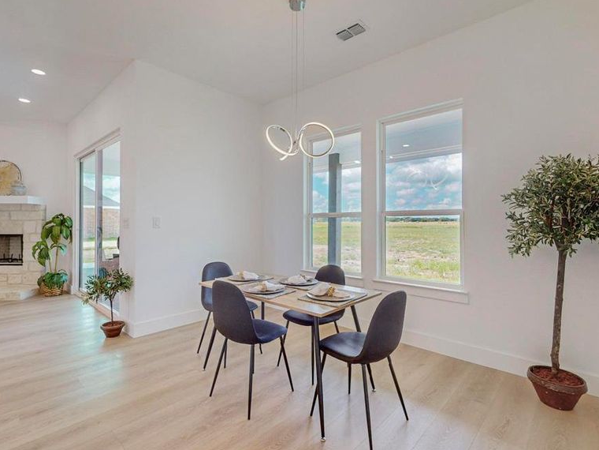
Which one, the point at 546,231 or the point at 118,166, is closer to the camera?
the point at 546,231

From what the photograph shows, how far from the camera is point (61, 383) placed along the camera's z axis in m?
2.42

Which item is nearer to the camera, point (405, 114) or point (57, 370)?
point (57, 370)

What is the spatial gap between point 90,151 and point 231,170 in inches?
92.5

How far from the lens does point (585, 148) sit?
2.24 metres

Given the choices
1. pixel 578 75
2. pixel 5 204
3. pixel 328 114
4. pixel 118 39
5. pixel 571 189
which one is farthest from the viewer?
pixel 5 204

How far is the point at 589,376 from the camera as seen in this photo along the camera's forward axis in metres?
2.22

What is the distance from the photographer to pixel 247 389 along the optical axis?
233cm

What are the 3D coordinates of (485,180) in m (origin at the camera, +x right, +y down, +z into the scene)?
(1.66, -0.40, 2.67)

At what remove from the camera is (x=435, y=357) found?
2847 millimetres

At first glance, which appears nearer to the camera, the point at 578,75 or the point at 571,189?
the point at 571,189

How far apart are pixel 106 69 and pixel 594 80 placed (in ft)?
15.4

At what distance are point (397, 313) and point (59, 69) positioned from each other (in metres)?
4.47

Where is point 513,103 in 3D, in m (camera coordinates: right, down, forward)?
(1.80, -1.02, 2.53)

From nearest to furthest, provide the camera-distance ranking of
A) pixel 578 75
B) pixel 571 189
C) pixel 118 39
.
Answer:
pixel 571 189 → pixel 578 75 → pixel 118 39

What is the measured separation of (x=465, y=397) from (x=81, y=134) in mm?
6097

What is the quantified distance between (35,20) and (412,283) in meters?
4.30

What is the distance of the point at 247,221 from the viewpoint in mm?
4543

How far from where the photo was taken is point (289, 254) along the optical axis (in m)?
4.35

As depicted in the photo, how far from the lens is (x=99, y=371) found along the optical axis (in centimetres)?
261

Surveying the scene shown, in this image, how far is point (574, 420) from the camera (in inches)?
76.1

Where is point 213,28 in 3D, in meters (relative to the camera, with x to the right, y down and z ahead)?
(-0.79, -1.82, 2.80)

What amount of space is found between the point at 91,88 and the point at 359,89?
11.7ft
